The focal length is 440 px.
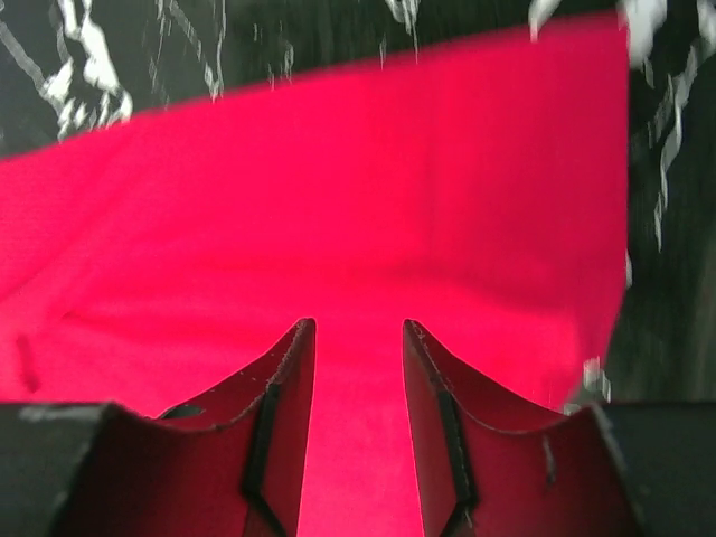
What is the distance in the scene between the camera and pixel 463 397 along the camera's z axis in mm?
83

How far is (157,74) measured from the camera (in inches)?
7.73

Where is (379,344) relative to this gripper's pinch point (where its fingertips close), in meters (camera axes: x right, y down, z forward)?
(0.010, 0.014, 0.058)

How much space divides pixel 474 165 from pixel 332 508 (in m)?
0.224

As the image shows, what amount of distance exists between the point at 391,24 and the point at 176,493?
157 mm

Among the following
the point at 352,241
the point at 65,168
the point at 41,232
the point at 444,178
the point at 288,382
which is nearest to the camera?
the point at 288,382

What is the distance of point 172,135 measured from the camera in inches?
7.96

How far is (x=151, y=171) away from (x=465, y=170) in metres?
0.149

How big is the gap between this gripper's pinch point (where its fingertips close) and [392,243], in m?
0.049

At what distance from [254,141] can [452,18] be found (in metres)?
0.093

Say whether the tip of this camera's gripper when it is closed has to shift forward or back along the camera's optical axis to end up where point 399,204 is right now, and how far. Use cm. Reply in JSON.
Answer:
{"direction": "forward", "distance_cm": 2.7}

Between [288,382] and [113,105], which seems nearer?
[288,382]

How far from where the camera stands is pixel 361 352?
0.699 ft

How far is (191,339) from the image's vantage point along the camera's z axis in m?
0.255

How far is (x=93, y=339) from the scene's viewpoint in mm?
294

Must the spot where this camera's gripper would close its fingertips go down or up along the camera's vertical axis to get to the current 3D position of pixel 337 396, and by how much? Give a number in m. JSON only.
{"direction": "down", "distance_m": 0.045}

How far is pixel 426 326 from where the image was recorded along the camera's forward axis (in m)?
0.194

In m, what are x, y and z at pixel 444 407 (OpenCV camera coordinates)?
(0.015, 0.024, 0.080)

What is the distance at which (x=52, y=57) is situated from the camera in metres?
0.215

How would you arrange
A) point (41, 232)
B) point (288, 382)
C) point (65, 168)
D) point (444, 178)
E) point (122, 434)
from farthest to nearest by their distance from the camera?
point (41, 232) > point (65, 168) > point (444, 178) > point (288, 382) > point (122, 434)

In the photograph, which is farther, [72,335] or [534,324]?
[72,335]

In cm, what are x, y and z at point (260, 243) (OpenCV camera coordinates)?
(-4.8, -1.4, 20.6)

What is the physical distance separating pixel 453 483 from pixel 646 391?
0.469ft

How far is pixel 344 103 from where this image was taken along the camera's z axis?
0.557ft

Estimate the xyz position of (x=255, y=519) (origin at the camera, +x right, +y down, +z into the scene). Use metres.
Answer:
(-0.017, 0.040, 0.071)

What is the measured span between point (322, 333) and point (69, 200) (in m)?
0.163

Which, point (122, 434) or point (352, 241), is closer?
point (122, 434)
